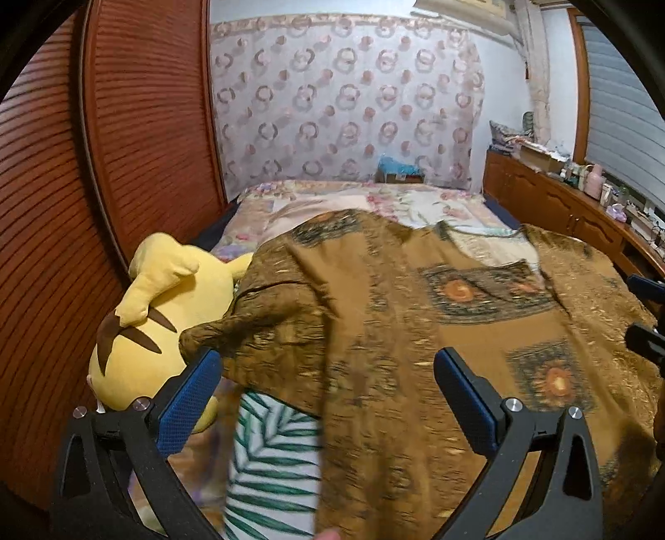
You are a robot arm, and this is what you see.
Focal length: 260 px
* **pixel (530, 371) depth estimate (mm):** 151
* **3D distance between pixel (530, 371) and pixel (273, 129) (mm):** 1930
* **pixel (328, 260) range from camera (mm):** 229
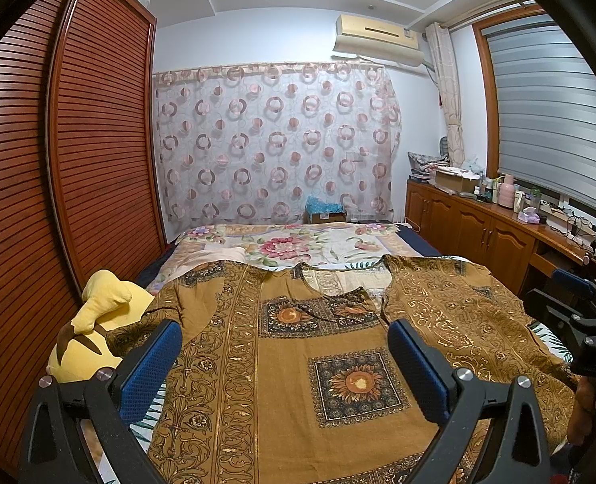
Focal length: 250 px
* **pixel (298, 356) depth estimate (mm):** 262
* **3D distance between pixel (251, 154) and pixel (316, 111) (mm):** 639
* **pixel (156, 413) range from camera (mm):** 167
